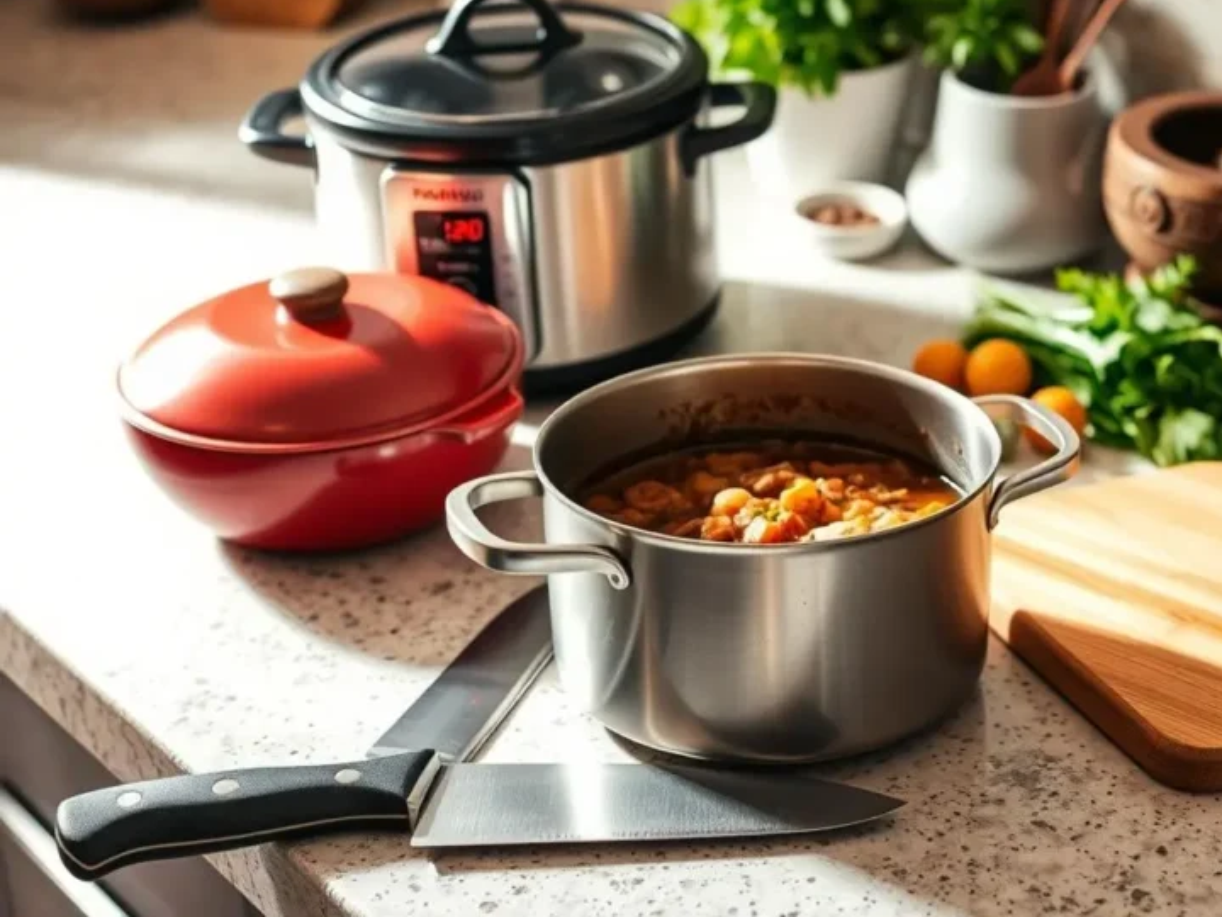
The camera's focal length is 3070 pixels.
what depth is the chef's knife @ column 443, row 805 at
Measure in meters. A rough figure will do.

1.42

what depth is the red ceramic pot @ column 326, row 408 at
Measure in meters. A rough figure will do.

1.56

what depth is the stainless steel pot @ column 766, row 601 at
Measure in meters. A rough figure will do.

1.39

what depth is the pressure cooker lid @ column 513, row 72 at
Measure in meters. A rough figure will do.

1.74

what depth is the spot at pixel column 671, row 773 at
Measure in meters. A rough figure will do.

1.44

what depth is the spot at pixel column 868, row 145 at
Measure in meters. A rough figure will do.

2.05

